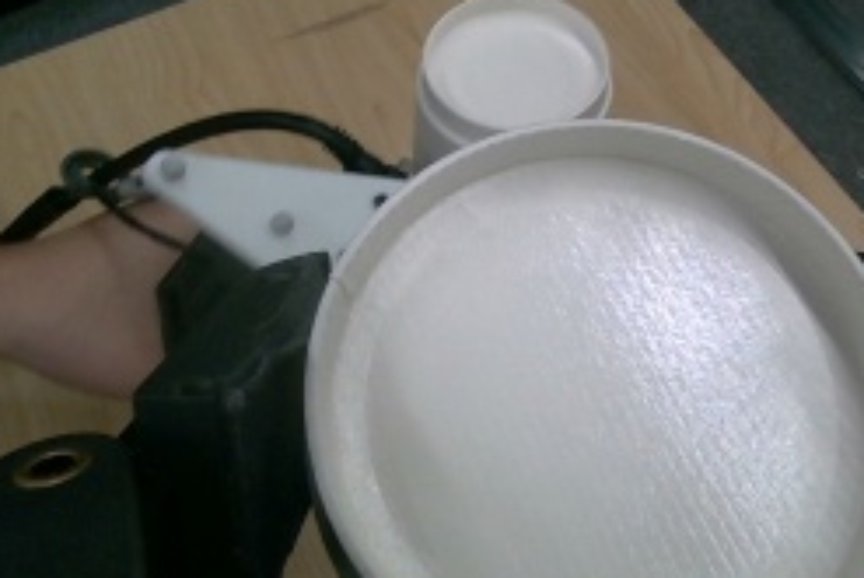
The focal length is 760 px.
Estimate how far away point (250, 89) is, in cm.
54.4
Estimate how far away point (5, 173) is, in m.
0.505
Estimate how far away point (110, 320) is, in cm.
27.2
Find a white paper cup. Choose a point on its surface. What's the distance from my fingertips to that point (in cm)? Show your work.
Where the fingertips would meet: at (579, 306), depth ~ 11.2 cm
White paper cup: at (512, 71), depth ~ 23.5 cm
Forward = object depth - fingertip depth = 23.5 - 11.2 = 12.3 cm
Right of the fingertips ~ -1.1 cm
Down from the fingertips ~ -6.5 cm
Total distance = sqrt(forward**2 + right**2 + down**2) = sqrt(12.3**2 + (-1.1)**2 + (-6.5)**2) = 14.0 cm
